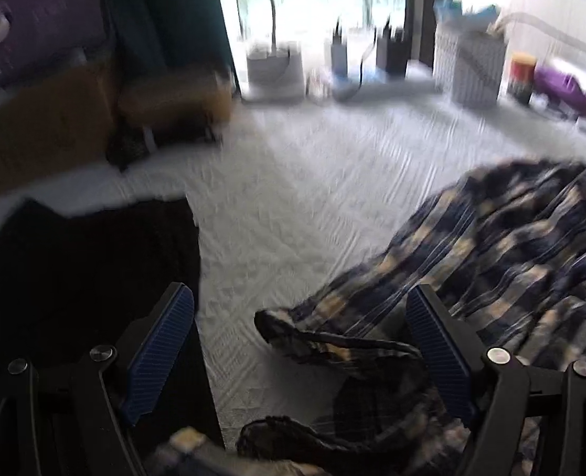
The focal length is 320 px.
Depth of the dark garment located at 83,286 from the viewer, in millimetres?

223 millimetres

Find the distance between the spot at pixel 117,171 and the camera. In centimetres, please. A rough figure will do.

36 centimetres

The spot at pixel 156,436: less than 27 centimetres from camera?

yes

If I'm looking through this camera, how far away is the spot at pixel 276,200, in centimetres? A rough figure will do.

31 centimetres

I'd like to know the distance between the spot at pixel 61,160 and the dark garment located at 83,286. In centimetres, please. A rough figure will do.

26 centimetres

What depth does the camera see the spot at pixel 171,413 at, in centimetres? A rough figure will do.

17 centimetres

